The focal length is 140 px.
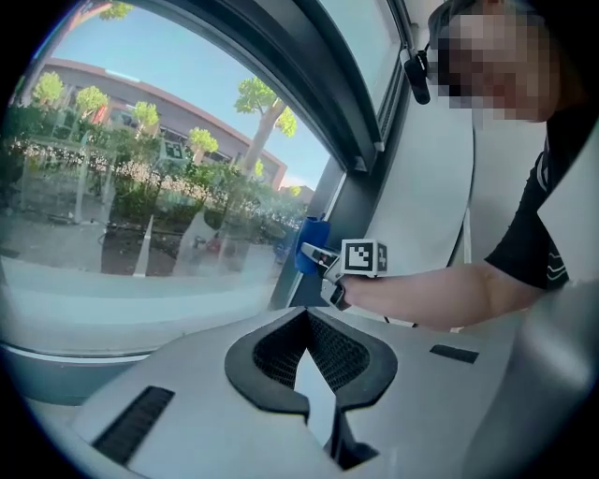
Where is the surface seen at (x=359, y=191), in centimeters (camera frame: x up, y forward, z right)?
(14.8, 41.2, 17.9)

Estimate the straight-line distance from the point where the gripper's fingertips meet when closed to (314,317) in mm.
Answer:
18

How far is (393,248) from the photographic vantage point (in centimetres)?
36.9

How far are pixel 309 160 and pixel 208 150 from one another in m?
0.23

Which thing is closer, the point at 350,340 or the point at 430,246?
the point at 350,340

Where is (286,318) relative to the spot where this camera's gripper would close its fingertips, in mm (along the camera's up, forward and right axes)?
(-1, -22, -18)

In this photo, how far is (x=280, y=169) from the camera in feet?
0.93

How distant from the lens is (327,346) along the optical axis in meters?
0.08

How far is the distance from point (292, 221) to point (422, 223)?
371 millimetres

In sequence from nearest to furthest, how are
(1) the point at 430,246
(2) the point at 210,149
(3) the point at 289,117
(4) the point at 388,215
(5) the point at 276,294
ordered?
1. (2) the point at 210,149
2. (3) the point at 289,117
3. (1) the point at 430,246
4. (4) the point at 388,215
5. (5) the point at 276,294

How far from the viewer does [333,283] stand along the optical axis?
0.887 feet

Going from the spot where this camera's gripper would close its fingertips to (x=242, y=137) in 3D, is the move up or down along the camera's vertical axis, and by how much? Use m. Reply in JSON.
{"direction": "up", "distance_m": 0.224}

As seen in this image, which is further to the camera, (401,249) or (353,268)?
(401,249)

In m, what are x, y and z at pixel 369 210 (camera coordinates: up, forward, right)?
(0.087, 0.402, 0.203)

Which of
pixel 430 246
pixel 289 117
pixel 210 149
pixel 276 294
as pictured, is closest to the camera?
pixel 210 149

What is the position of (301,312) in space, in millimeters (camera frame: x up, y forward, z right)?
(-54, 97, 0)

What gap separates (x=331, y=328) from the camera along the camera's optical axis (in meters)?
0.08

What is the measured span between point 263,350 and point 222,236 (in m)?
0.25

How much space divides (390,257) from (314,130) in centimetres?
39.0

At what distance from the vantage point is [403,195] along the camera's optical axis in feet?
1.20

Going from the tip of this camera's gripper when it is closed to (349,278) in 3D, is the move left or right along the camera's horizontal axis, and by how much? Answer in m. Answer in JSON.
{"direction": "right", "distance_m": 0.082}

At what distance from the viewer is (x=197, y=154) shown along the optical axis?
16.5 cm

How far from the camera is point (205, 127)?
0.503ft

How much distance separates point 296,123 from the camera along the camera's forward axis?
247 millimetres

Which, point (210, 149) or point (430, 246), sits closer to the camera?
point (210, 149)

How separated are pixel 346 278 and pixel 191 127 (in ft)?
1.18

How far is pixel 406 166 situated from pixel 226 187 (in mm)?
509
